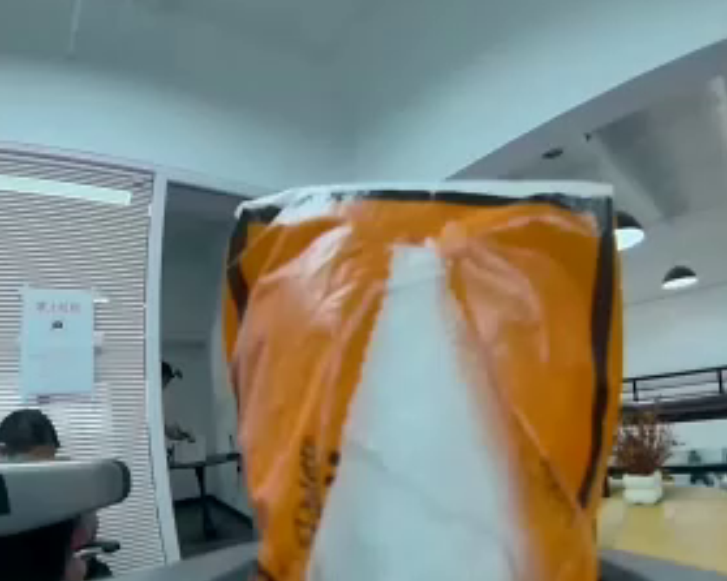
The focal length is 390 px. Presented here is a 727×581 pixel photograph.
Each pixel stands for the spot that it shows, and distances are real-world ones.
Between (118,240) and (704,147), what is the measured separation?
5.493 metres

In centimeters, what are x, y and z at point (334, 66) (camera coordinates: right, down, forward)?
(-25.0, -171.1, 291.3)

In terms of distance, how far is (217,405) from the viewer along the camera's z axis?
4125 mm

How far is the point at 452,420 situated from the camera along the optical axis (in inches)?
2.73

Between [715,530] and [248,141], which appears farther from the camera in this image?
[248,141]

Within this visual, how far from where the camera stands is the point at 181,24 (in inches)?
89.95

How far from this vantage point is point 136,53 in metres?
2.074

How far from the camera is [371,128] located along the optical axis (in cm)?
250.5

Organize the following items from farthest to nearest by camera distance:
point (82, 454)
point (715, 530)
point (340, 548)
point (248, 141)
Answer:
point (248, 141)
point (82, 454)
point (715, 530)
point (340, 548)

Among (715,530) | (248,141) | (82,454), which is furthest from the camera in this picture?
(248,141)

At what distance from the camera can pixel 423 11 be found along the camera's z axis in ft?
7.194

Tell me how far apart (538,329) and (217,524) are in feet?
13.923

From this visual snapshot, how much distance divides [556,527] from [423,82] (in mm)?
2416

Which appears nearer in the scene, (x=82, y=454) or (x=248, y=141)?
(x=82, y=454)

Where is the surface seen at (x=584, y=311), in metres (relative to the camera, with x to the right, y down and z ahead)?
(0.049, 0.003, 0.078)

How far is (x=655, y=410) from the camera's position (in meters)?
0.784

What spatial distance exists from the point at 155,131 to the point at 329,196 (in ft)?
7.834

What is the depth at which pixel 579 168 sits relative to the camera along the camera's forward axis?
4090 mm

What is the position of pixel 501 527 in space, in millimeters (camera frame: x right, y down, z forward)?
(25, 44, 61)

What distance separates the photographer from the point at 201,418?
4.183m

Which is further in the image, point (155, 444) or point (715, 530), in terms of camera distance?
point (155, 444)

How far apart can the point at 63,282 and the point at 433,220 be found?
2.037 metres

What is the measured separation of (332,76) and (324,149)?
69.2 centimetres
